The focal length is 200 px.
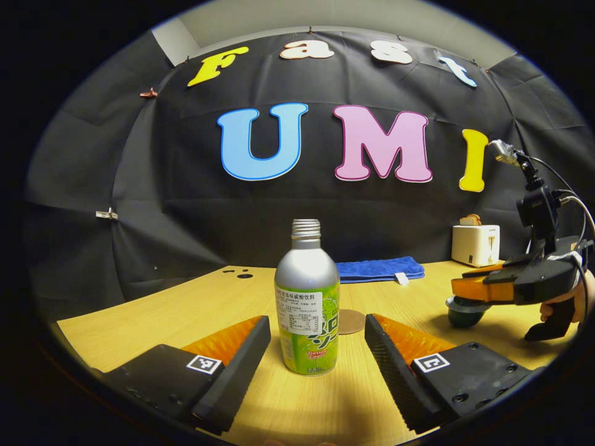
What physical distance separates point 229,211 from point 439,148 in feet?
2.710

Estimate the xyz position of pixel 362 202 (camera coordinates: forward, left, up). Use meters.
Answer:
(0.634, -0.218, 0.080)

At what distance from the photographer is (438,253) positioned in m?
0.654

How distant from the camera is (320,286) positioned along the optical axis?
6.27 inches

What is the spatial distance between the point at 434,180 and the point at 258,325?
2.449ft

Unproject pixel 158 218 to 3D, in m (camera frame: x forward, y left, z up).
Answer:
(0.661, 0.564, 0.023)

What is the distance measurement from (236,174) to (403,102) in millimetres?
686

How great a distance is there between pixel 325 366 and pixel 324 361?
11 millimetres

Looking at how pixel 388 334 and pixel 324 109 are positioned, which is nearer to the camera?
pixel 388 334

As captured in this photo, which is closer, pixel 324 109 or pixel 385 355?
pixel 385 355

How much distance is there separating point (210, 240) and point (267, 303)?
43.3cm

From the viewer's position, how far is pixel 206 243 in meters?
0.717

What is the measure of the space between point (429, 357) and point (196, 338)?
32.0 centimetres

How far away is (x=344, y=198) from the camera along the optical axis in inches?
25.01

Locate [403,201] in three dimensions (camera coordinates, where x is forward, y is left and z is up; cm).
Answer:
(61.8, -36.8, 8.7)

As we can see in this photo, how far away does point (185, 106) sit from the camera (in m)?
0.619

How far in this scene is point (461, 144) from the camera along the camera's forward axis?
524 millimetres

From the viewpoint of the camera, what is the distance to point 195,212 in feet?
2.253

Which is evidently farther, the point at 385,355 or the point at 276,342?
the point at 276,342

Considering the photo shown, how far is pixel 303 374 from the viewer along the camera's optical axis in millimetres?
162

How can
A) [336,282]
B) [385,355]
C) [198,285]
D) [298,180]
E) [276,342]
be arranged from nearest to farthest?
[385,355] → [336,282] → [276,342] → [198,285] → [298,180]

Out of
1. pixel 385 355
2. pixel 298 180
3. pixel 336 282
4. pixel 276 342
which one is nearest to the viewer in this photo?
pixel 385 355

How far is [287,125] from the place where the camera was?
597 mm
